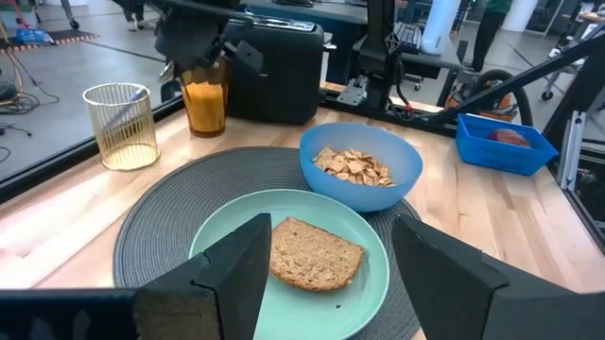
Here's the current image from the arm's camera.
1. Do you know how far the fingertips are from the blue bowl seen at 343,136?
Approx. 41.5 cm
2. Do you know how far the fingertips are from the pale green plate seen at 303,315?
Approx. 20.3 cm
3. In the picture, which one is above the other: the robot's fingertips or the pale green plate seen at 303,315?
The robot's fingertips
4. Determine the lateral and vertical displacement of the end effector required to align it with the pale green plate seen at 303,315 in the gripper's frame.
Left: 1.2 cm, down: 16.2 cm
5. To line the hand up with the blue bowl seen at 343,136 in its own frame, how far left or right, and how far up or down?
Right: 5.3 cm, down: 6.2 cm
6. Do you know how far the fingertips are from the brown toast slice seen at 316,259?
Approx. 21.8 cm
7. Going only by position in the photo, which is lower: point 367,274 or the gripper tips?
Point 367,274
